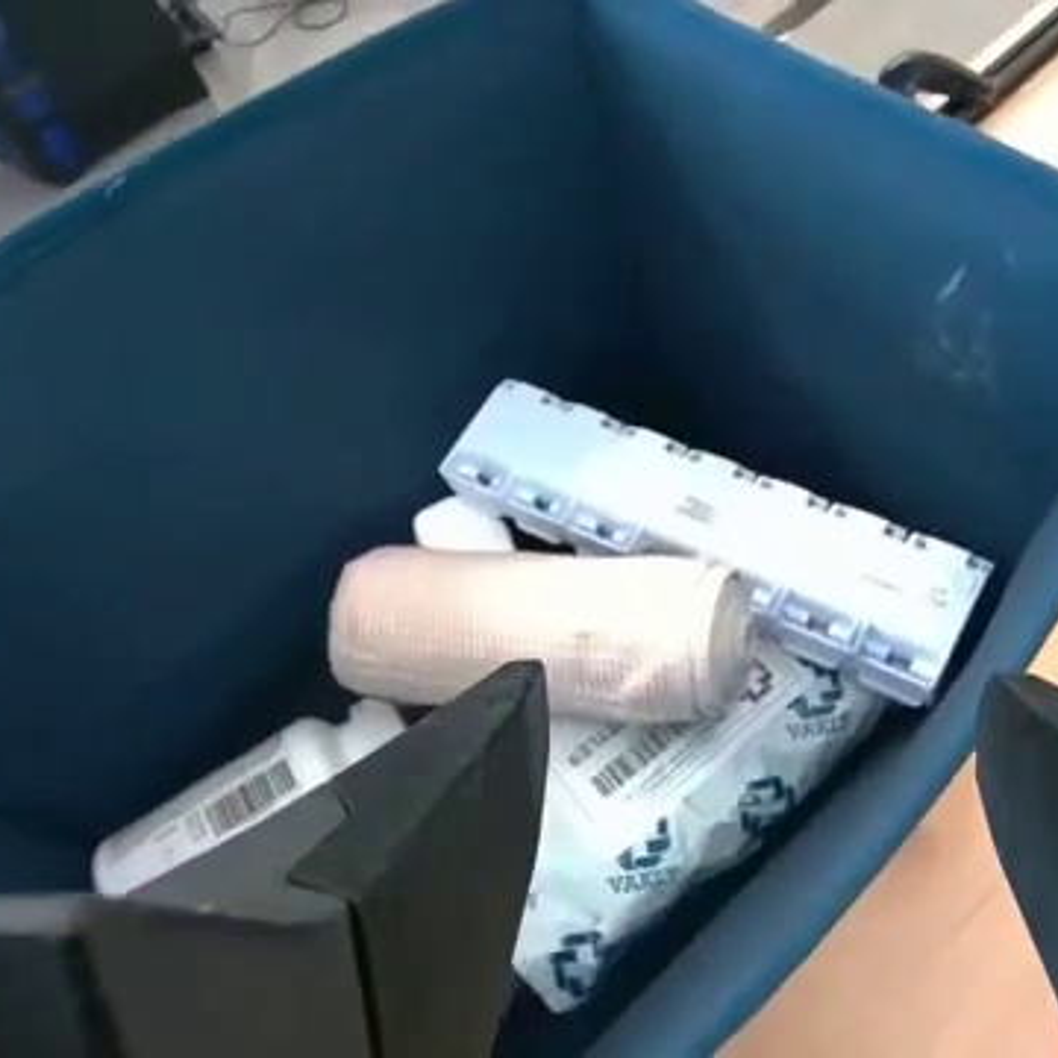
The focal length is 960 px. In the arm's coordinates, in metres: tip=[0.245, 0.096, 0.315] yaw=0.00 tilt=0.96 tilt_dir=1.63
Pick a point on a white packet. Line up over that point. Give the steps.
White packet: at (668, 809)
Spot straight below the gripper: (782, 1055)
Gap right in the picture: about -0.036 m
Gap up in the picture: about 0.068 m
Picture right, in the arm's axes = (cos(yaw), sin(yaw)) = (cos(0.00), sin(0.00)) = (1.000, 0.000)
Picture up, in the arm's axes = (-sin(yaw), cos(yaw)) = (0.000, 1.000)
Move = gap right * picture right + gap up * picture up = -0.036 * (1.000, 0.000) + 0.068 * (0.000, 1.000) = (-0.036, 0.068) m
Target = tip + move = (0.245, 0.096) + (-0.036, 0.068) = (0.209, 0.164) m
Distance to move = sqrt((-0.036)^2 + 0.068^2) = 0.077 m
Lined up already (within 0.02 m)? 0.077 >= 0.02, so no
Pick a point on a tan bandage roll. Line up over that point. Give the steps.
Tan bandage roll: at (545, 636)
Spot straight below the gripper: (782, 1055)
Gap right in the picture: about -0.074 m
Gap up in the picture: about 0.115 m
Picture right, in the arm's axes = (cos(yaw), sin(yaw)) = (cos(0.00), sin(0.00)) = (1.000, 0.000)
Picture up, in the arm's axes = (-sin(yaw), cos(yaw)) = (0.000, 1.000)
Move = gap right * picture right + gap up * picture up = -0.074 * (1.000, 0.000) + 0.115 * (0.000, 1.000) = (-0.074, 0.115) m
Target = tip + move = (0.245, 0.096) + (-0.074, 0.115) = (0.171, 0.211) m
Distance to move = sqrt((-0.074)^2 + 0.115^2) = 0.137 m
Lined up already (within 0.02 m)? 0.137 >= 0.02, so no
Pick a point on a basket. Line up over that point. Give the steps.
Basket: at (606, 177)
Spot straight below the gripper: (782, 1055)
Gap right in the picture: about -0.052 m
Gap up in the picture: about 0.306 m
Picture right, in the arm's axes = (cos(yaw), sin(yaw)) = (cos(0.00), sin(0.00)) = (1.000, 0.000)
Picture up, in the arm's axes = (-sin(yaw), cos(yaw)) = (0.000, 1.000)
Move = gap right * picture right + gap up * picture up = -0.052 * (1.000, 0.000) + 0.306 * (0.000, 1.000) = (-0.052, 0.306) m
Target = tip + move = (0.245, 0.096) + (-0.052, 0.306) = (0.193, 0.402) m
Distance to move = sqrt((-0.052)^2 + 0.306^2) = 0.310 m
Lined up already (within 0.02 m)? 0.310 >= 0.02, so no
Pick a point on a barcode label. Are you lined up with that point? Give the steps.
Barcode label: at (218, 812)
Spot straight below the gripper: (782, 1055)
Gap right in the picture: about -0.223 m
Gap up in the picture: about 0.083 m
Picture right, in the arm's axes = (cos(yaw), sin(yaw)) = (cos(0.00), sin(0.00)) = (1.000, 0.000)
Picture up, in the arm's axes = (-sin(yaw), cos(yaw)) = (0.000, 1.000)
Move = gap right * picture right + gap up * picture up = -0.223 * (1.000, 0.000) + 0.083 * (0.000, 1.000) = (-0.223, 0.083) m
Target = tip + move = (0.245, 0.096) + (-0.223, 0.083) = (0.022, 0.179) m
Distance to move = sqrt((-0.223)^2 + 0.083^2) = 0.238 m
Lined up (within 0.02 m)? 0.238 >= 0.02, so no
